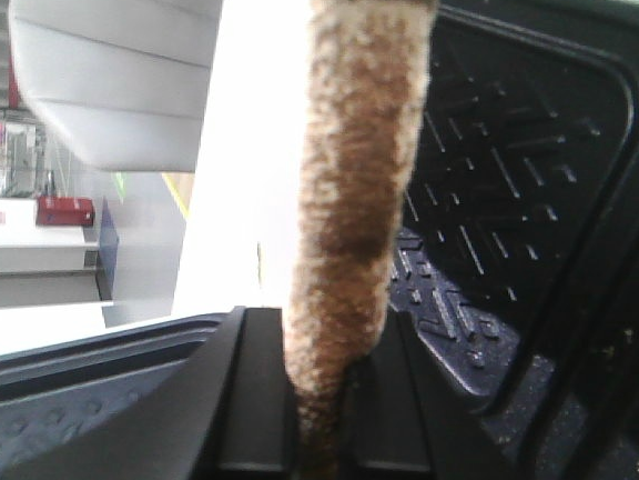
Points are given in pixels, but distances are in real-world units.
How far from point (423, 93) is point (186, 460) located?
0.06m

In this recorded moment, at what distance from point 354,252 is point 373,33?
0.102 ft

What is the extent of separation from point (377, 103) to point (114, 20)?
124.1 cm

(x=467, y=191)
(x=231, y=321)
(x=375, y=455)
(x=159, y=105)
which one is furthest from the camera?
(x=159, y=105)

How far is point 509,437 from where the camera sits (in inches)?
6.07

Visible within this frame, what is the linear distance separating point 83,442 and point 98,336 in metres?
0.15

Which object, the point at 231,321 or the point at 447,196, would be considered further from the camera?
the point at 447,196

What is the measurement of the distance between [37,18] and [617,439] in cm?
129.5

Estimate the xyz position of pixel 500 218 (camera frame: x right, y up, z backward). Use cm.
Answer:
(5.4, 0.6, -16.1)

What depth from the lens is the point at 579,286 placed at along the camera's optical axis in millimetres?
137

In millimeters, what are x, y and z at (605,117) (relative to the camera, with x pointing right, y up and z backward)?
(69, 30, -131)

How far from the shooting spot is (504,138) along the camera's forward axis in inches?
6.31

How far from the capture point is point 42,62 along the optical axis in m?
1.15

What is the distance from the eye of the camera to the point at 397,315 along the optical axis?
0.11 meters

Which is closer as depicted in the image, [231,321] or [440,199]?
[231,321]

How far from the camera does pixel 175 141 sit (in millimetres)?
1254

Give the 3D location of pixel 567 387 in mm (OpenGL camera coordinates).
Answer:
(63, -37, -141)

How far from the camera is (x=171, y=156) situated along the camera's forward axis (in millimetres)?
1237

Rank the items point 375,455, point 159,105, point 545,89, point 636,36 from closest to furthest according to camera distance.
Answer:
1. point 375,455
2. point 636,36
3. point 545,89
4. point 159,105

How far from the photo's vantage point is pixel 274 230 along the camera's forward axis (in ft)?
0.61

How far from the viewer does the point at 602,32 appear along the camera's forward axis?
0.431 ft
